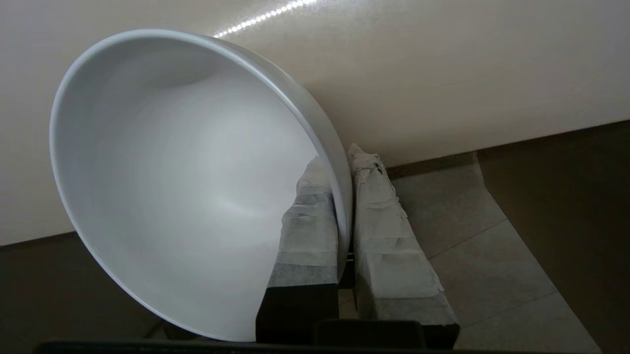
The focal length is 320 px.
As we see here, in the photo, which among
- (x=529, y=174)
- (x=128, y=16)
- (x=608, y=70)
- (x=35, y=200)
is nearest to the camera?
(x=608, y=70)

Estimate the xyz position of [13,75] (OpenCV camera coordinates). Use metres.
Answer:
(-0.223, -0.076, 0.230)

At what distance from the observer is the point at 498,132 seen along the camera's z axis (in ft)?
0.559

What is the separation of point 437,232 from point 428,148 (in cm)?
96.5

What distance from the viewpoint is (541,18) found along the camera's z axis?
0.481ft

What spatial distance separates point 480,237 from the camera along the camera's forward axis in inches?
40.81

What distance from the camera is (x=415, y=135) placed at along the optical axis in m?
0.181

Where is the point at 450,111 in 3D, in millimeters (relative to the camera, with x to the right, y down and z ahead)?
(73, -36, 172)

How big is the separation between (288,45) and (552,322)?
136.7 cm

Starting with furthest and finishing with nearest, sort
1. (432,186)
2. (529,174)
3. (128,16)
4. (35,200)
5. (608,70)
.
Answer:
(432,186)
(529,174)
(35,200)
(128,16)
(608,70)

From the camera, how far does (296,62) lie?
0.586 feet

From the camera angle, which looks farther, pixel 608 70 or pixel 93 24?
pixel 93 24

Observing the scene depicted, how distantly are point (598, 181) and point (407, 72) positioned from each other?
28.5cm

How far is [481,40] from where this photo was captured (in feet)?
0.509

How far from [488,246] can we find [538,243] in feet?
1.660

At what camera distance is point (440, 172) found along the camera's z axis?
989mm

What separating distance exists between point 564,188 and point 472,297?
2.840 ft

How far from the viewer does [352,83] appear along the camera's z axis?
0.177m

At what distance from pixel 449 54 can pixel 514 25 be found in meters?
0.031

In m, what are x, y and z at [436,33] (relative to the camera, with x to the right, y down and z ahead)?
(0.060, -0.073, 0.158)

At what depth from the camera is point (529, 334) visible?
3.695ft

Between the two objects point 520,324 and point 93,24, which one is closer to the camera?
point 93,24
